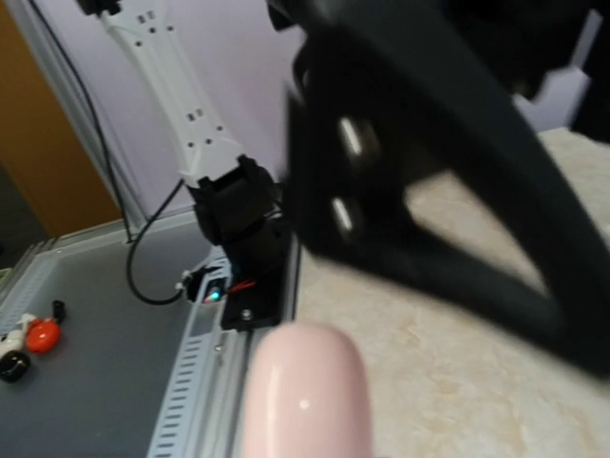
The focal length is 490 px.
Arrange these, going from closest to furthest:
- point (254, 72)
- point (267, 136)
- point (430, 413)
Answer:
1. point (430, 413)
2. point (254, 72)
3. point (267, 136)

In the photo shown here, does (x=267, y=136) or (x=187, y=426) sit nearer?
(x=187, y=426)

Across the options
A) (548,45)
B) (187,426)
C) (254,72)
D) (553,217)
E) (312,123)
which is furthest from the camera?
(254,72)

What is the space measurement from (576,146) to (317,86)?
62.6cm

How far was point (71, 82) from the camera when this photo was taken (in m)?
0.676

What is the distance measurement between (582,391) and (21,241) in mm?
2834

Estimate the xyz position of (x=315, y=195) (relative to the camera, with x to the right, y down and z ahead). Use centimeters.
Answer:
(0.3, -0.8, 10.7)

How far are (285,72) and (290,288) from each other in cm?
32.0

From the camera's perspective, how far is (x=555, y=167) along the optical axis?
0.237 ft

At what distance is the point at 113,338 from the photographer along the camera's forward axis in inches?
22.84

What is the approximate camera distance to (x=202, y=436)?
1.365 ft

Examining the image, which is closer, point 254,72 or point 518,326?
point 518,326

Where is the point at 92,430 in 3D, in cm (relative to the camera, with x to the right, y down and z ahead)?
(-21.5, 20.9, 46.1)

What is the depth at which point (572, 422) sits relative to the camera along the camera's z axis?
1.035 ft

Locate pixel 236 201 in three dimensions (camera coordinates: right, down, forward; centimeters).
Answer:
(-6.5, -2.8, 49.4)

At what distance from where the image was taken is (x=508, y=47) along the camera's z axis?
125 mm

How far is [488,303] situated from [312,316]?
16.58 inches

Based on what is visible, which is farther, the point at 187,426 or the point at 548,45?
the point at 187,426

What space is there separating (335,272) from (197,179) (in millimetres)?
187

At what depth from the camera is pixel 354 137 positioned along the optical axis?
0.090 metres

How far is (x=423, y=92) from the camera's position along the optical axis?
0.239 feet

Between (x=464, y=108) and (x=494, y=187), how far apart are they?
0.044 ft

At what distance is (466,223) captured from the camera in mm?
541
